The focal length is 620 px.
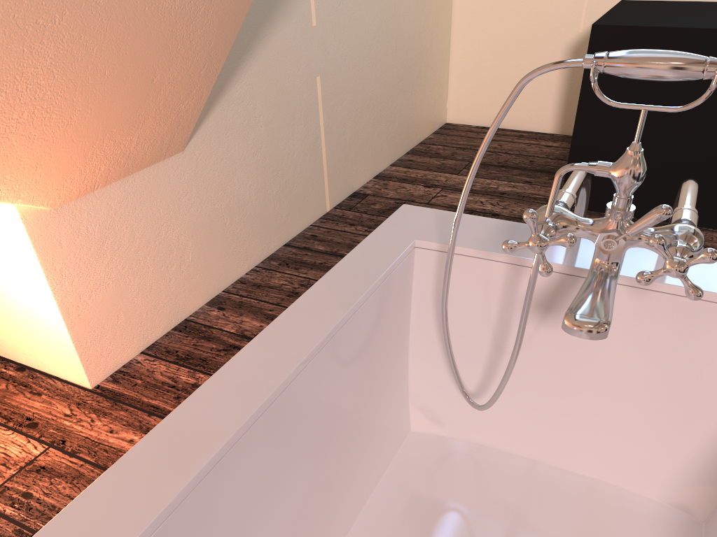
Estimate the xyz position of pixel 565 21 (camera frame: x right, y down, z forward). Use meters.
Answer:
(1.15, -1.51, 3.45)

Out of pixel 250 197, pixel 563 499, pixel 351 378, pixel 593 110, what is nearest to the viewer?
pixel 351 378

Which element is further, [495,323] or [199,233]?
[199,233]

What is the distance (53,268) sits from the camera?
5.27ft

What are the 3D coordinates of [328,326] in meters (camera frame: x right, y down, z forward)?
(-0.04, 0.05, 0.89)

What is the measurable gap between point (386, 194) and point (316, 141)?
533mm

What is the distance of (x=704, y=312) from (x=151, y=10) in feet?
3.82

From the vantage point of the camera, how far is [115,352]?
6.18 ft

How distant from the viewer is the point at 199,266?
214cm

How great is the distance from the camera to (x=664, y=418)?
3.41ft

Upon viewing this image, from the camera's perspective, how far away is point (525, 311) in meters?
0.87

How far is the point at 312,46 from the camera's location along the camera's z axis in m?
2.45

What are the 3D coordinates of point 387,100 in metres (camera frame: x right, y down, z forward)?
(0.15, -0.99, 3.18)

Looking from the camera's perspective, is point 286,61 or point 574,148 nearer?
point 286,61

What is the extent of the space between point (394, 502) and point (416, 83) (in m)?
2.85

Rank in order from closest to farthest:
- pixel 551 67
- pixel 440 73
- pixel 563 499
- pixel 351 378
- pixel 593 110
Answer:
pixel 551 67, pixel 351 378, pixel 563 499, pixel 593 110, pixel 440 73

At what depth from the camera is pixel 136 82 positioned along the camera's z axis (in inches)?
55.7

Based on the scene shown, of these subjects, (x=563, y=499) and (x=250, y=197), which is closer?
(x=563, y=499)

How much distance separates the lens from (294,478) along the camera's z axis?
2.92 feet

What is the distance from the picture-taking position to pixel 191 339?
2.04 metres

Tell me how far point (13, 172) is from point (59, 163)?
0.13 metres

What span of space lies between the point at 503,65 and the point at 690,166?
1.55 metres

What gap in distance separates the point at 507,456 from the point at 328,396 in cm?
43
